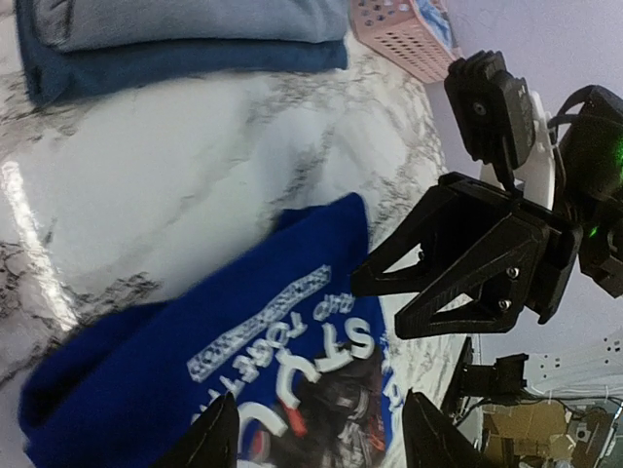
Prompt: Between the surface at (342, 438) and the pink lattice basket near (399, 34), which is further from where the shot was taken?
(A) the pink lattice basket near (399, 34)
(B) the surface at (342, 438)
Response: A

